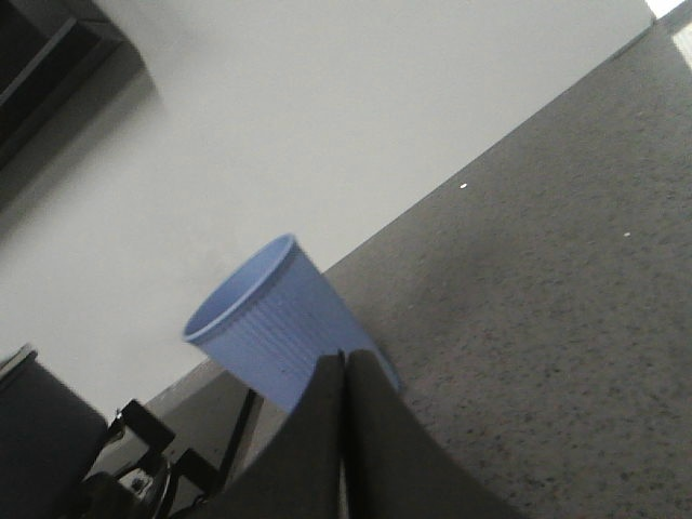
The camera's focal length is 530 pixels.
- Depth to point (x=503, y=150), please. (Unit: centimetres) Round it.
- roughly 53 cm
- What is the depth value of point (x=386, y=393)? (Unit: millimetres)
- roughly 95 mm
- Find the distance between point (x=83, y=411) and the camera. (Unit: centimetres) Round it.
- roughly 38 cm
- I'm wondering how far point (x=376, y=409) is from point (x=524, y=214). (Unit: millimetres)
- roughly 338 mm
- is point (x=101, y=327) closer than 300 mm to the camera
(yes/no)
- no
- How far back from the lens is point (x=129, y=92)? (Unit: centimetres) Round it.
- roughly 54 cm
